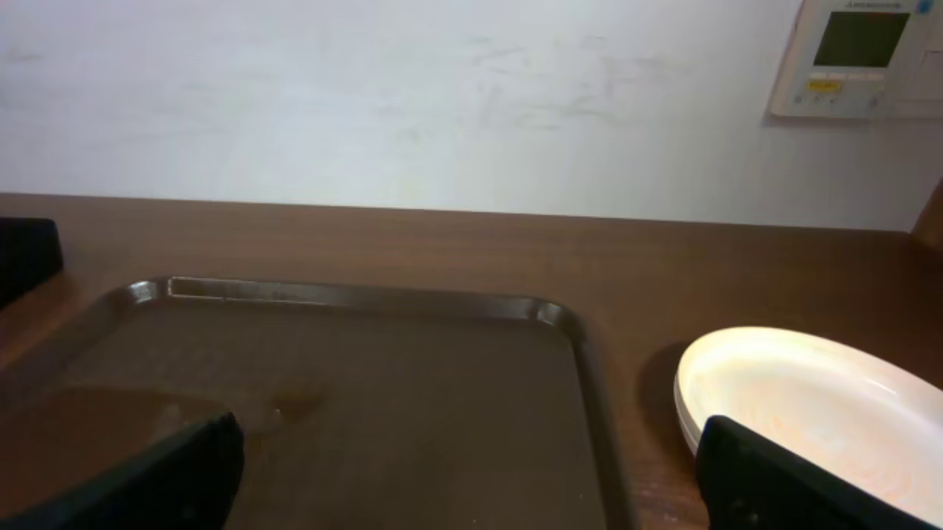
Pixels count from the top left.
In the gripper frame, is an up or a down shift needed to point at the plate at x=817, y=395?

down

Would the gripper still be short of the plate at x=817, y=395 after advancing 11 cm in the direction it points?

yes

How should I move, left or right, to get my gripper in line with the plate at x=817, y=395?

right

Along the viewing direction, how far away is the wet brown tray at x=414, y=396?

about 33.4 cm

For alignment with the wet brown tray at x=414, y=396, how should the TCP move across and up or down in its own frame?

3.8 cm left, 15.3 cm down

